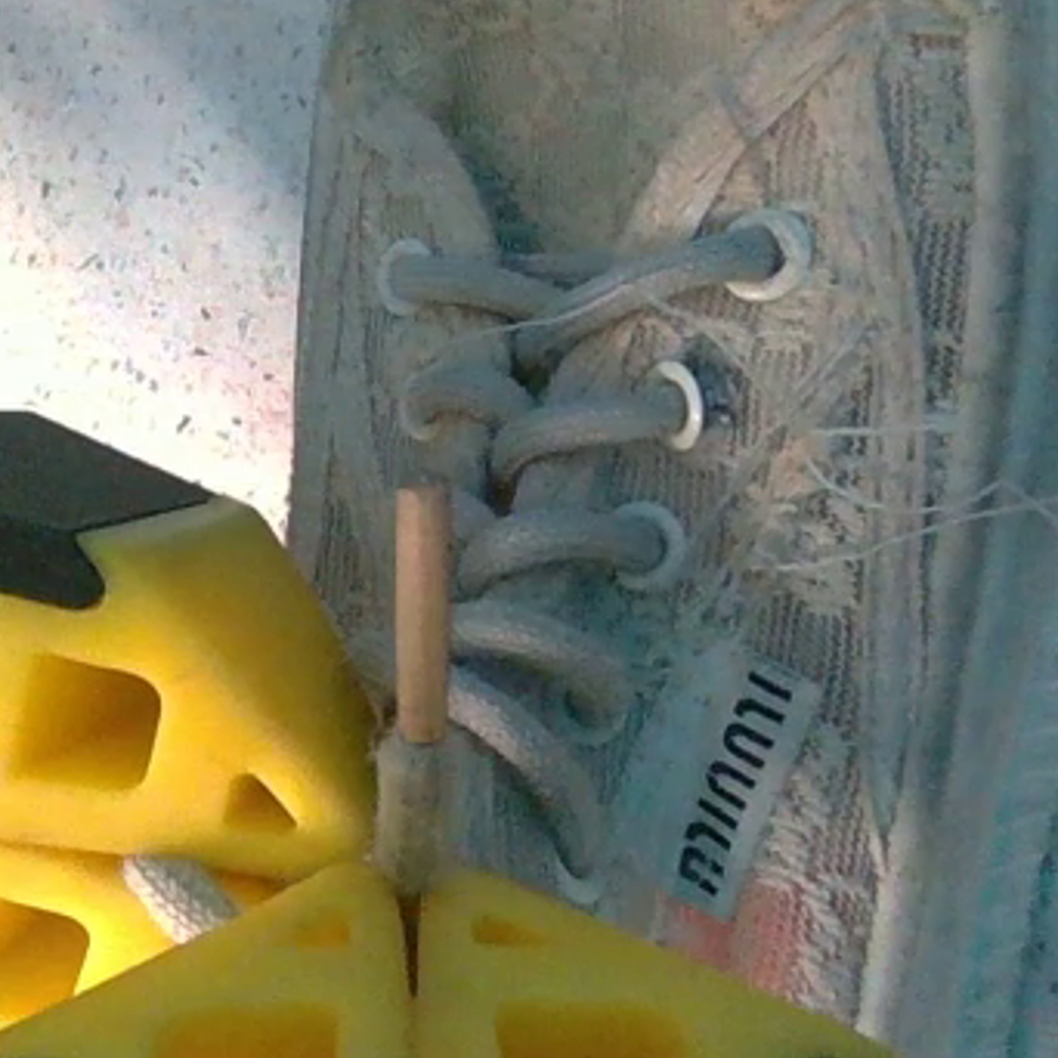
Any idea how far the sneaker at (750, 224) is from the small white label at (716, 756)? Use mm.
Around 52mm
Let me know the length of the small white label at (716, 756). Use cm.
Around 2.4cm
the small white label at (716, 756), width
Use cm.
Around 1.3cm
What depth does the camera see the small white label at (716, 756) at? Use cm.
Around 11.7cm
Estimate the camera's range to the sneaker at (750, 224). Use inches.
Around 4.6in
